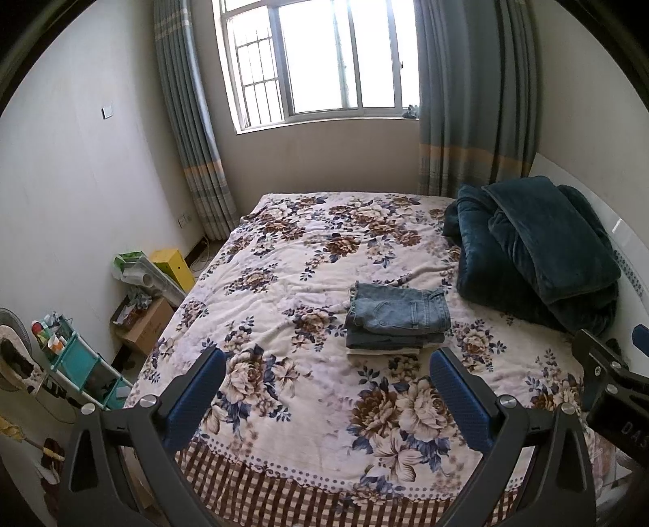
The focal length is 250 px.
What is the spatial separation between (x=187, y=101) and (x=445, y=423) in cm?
185.2

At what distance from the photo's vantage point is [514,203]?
600 mm

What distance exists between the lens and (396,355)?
0.553m

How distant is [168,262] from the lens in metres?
1.150

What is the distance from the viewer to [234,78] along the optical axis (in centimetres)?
109.8

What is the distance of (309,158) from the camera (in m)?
1.307

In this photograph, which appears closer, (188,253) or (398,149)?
(398,149)

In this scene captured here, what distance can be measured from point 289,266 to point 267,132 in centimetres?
92.3

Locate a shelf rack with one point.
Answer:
(77,365)

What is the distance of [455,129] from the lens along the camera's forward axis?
0.951 metres

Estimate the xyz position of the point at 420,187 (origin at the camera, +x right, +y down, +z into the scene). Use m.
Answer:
(0.513, -0.482, 1.220)

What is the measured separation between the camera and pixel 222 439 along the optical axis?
421 mm

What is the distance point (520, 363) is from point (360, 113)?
136.4 cm

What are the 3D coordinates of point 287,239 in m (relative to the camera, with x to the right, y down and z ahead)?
(-0.149, -0.141, 0.955)

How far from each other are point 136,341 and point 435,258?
1.315 meters

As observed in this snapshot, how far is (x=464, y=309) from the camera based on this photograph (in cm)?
62.5

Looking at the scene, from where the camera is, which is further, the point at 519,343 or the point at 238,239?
the point at 238,239

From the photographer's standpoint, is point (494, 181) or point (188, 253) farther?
point (188, 253)
